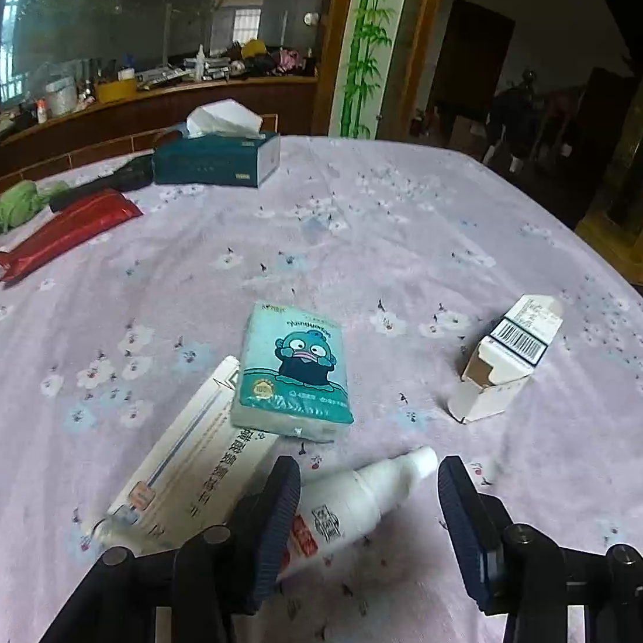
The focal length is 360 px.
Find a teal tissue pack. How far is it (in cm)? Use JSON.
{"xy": [291, 390], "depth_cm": 15.4}
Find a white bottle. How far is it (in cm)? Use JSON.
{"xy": [347, 504], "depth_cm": 12.9}
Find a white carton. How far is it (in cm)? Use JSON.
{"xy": [506, 356], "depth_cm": 18.7}
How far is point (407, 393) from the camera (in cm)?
20.3
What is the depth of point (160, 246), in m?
0.261
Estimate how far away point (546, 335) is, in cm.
20.7
